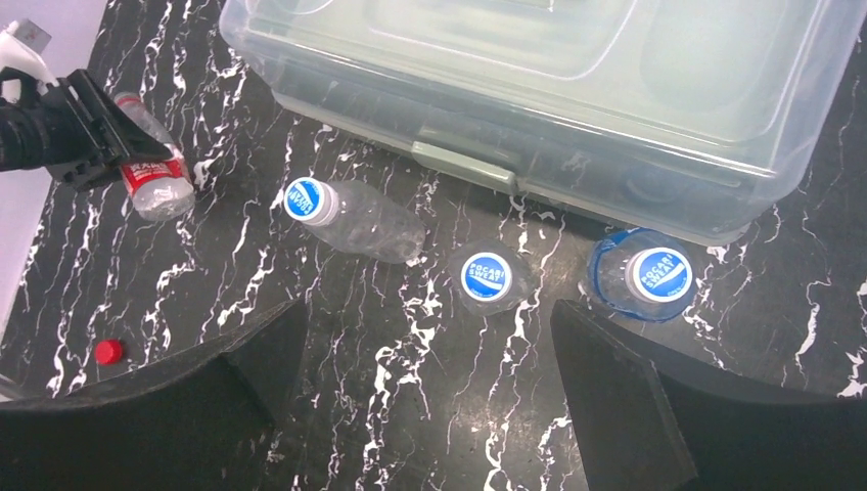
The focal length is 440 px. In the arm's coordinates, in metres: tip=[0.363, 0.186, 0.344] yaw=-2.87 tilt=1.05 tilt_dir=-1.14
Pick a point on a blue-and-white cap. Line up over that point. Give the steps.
Blue-and-white cap: at (486, 273)
Where the gripper would land: (514, 315)
Gap right in the picture ~ 0.002 m
Gap up in the picture ~ 0.023 m
Picture right, in the arm's axes = (cos(yaw), sin(yaw)) = (cos(-2.87), sin(-2.87)) = (-0.963, -0.268)
Picture up, in the arm's axes = (-sin(yaw), cos(yaw)) = (0.268, -0.963)
Move = gap right * picture right + gap up * picture up = 0.002 * (-0.963, -0.268) + 0.023 * (0.268, -0.963) = (0.004, -0.023) m
Goal = tip + move = (0.363, 0.186) + (0.004, -0.023) = (0.367, 0.163) m
Length of the move = sqrt(0.004**2 + (-0.023)**2) = 0.023 m
Lined up already (within 0.02 m)? 0.023 >= 0.02, so no
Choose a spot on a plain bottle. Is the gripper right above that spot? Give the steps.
Plain bottle: at (368, 227)
Where the gripper would land: (514, 315)
Gap right in the picture ~ -0.096 m
Gap up in the picture ~ 0.068 m
Picture right, in the arm's axes = (cos(yaw), sin(yaw)) = (cos(-2.87), sin(-2.87)) = (-0.963, -0.268)
Picture up, in the arm's axes = (-sin(yaw), cos(yaw)) = (0.268, -0.963)
Move = gap right * picture right + gap up * picture up = -0.096 * (-0.963, -0.268) + 0.068 * (0.268, -0.963) = (0.111, -0.040) m
Goal = tip + move = (0.363, 0.186) + (0.111, -0.040) = (0.474, 0.146) m
Length of the move = sqrt(0.111**2 + (-0.040)**2) = 0.118 m
Lined up (within 0.02 m)? 0.118 >= 0.02, so no
